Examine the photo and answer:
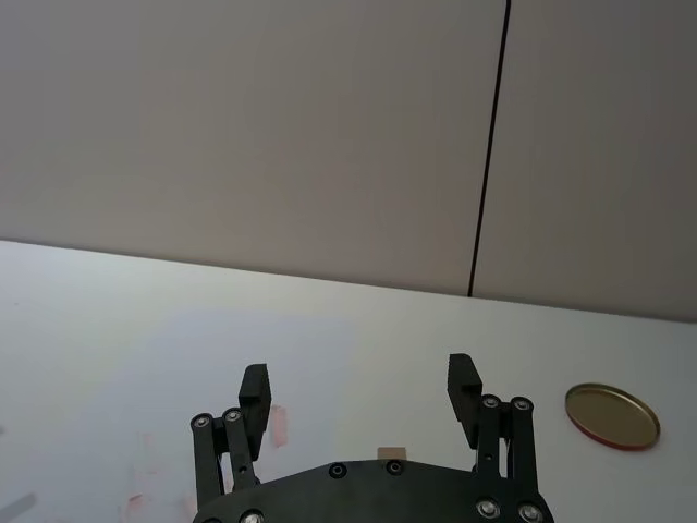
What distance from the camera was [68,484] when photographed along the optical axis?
0.313 m

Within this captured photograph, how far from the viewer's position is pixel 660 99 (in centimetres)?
41.9

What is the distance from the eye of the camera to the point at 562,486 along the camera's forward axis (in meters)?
0.325

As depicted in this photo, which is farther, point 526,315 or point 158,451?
point 526,315

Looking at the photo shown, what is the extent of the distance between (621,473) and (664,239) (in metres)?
0.266

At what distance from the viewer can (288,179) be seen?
20.77 inches

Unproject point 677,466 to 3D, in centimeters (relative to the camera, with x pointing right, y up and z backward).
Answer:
(26.2, -16.5, -34.0)

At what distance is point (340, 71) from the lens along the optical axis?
1.542 ft

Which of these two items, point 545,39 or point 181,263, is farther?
point 181,263

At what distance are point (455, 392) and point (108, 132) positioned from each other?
57.2cm

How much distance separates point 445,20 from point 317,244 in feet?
0.950

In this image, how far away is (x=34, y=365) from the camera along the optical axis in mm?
409

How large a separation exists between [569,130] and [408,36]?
0.637 ft

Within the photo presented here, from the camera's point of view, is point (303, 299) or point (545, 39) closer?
point (545, 39)

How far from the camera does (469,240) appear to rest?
0.510m

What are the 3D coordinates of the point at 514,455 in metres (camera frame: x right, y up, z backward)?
(0.052, -0.062, -0.135)

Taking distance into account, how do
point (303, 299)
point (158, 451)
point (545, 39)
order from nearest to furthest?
point (158, 451), point (545, 39), point (303, 299)

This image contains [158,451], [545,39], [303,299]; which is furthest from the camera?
[303,299]

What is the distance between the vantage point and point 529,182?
0.473 m

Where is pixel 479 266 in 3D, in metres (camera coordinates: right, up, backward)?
(0.156, -0.006, -0.519)

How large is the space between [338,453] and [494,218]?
309 millimetres

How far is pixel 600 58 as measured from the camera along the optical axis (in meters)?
0.417

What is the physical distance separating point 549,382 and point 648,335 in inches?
6.07
